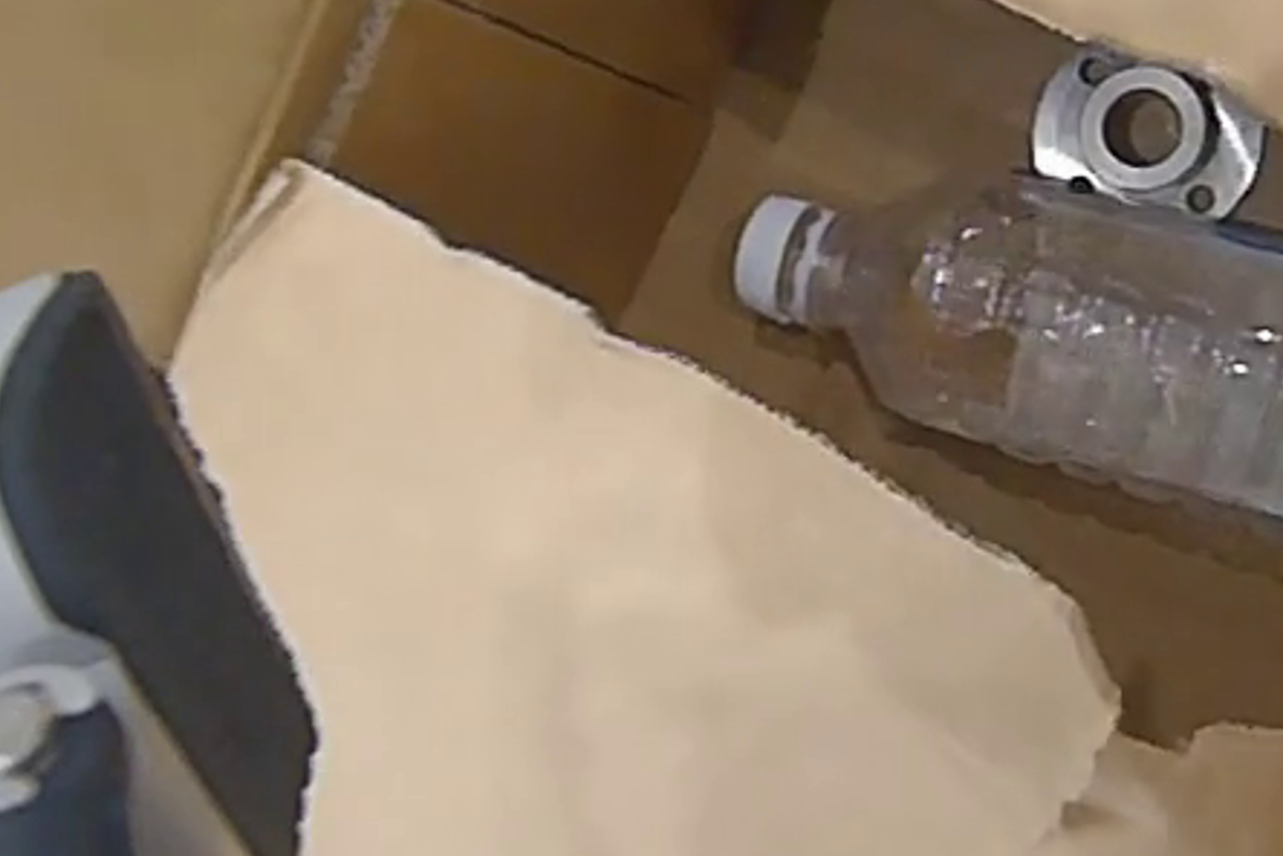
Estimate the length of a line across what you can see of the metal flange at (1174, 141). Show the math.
Physical span ~ 5.5 cm
Edge pixels: (1036, 107), (1260, 163)
Span in pixels = sqrt((1260 - 1036)**2 + (163 - 107)**2) = 231 px
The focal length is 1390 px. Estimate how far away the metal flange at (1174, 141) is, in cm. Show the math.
Depth = focal length * physical span / span in pixels = 1390 * 5.5 / 231 = 33.1 cm
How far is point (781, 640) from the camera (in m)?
0.204
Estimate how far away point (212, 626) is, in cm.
10.0
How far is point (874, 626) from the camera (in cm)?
20.0
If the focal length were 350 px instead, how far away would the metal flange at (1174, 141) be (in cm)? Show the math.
Depth = focal length * physical span / span in pixels = 350 * 5.5 / 231 = 8.3 cm
